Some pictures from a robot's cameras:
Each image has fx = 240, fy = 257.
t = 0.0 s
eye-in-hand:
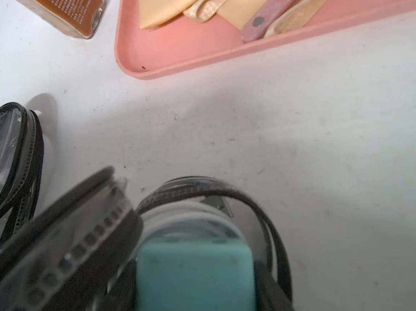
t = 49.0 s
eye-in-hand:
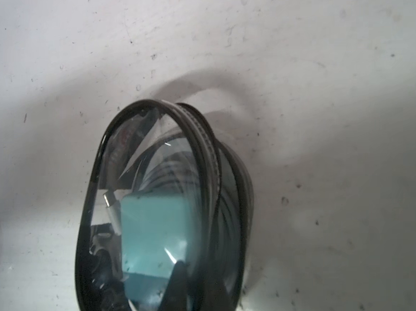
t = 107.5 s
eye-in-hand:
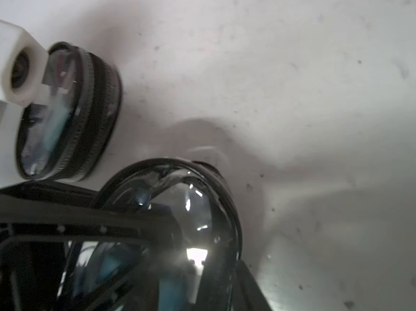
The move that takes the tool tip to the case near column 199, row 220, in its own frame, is 0.0in to the right, 0.3in up and 0.8in forward.
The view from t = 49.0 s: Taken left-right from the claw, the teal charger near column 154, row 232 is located 0.7in to the left.
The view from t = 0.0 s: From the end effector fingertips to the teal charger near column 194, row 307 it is 0.8in.
